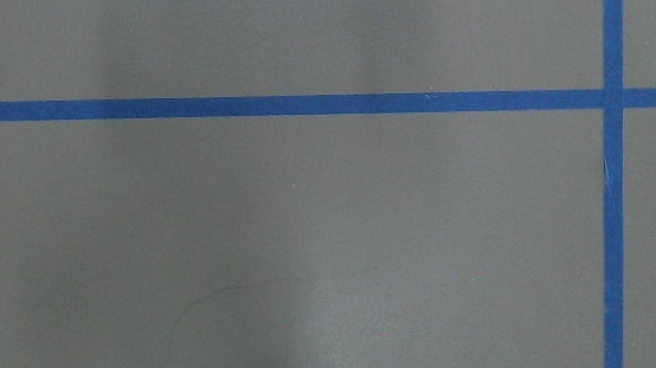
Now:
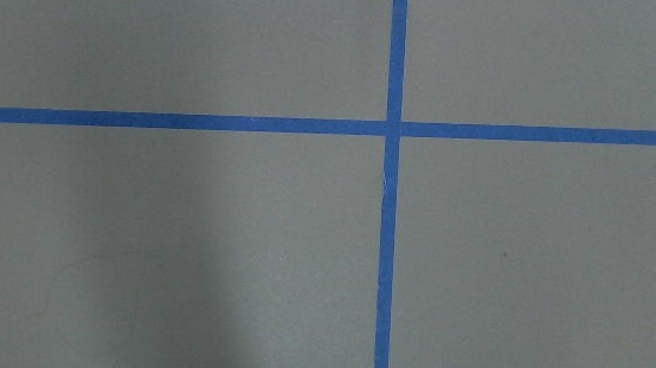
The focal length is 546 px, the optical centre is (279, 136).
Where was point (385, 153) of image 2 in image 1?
[604, 131]
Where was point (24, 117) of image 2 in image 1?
[131, 111]
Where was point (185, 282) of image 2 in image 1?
[349, 315]
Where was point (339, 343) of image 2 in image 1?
out of view
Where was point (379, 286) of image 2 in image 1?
[605, 308]
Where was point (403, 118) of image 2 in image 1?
[625, 84]
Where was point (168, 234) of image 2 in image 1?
[324, 254]
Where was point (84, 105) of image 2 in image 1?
[208, 91]
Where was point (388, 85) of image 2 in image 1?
[604, 42]
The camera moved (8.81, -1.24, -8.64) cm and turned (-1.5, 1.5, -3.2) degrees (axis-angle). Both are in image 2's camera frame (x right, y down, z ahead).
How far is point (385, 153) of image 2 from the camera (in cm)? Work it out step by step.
In image 1: (604, 131)
Lens distortion: small
With the camera's turn undone = (604, 131) rotated by (1.5, -1.5, 3.2) degrees = (585, 134)
Shift in x = 585 - 385 = 200 px
Pixels from centre = 585 - 279 = 306 px
Depth = (focal length · move right - pixels from centre · move ahead) / shift = (546 · 8.81 - 306 · (-8.64)) / 200 = (4810.26 - (-2643.84)) / 200 = 7454.1 / 200 = 37.3 cm
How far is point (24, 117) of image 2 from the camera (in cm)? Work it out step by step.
In image 1: (131, 111)
Lens distortion: small
With the camera's turn undone = (131, 111) rotated by (1.5, -1.5, 3.2) degrees = (117, 88)
Shift in x = 117 - 24 = 93 px
Pixels from centre = 117 - 279 = -162 px
Depth = (focal length · move right - pixels from centre · move ahead) / shift = (546 · 8.81 - (-162) · (-8.64)) / 93 = (4810.26 - 1399.68) / 93 = 3410.58 / 93 = 36.7 cm
